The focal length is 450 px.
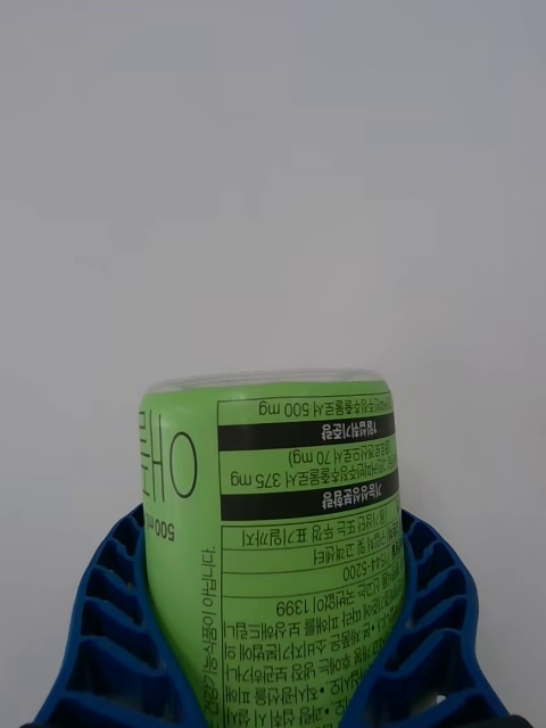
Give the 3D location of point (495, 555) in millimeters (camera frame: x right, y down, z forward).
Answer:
(107, 91, 211)

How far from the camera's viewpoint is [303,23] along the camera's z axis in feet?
0.833

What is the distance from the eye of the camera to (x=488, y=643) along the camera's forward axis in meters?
0.208

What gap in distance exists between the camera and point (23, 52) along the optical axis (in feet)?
0.861

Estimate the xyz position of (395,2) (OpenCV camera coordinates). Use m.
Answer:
(0.071, -0.206, 0.252)

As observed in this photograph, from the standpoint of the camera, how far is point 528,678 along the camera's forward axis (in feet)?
0.683

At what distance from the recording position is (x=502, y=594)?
20.8cm

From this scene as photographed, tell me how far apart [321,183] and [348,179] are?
0.015 meters

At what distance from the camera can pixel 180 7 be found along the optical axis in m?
0.259

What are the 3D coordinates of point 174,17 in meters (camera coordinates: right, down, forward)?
(-0.057, -0.204, 0.259)

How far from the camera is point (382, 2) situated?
0.252 m

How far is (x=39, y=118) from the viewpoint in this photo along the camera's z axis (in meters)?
0.260

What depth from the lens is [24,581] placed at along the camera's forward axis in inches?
9.20
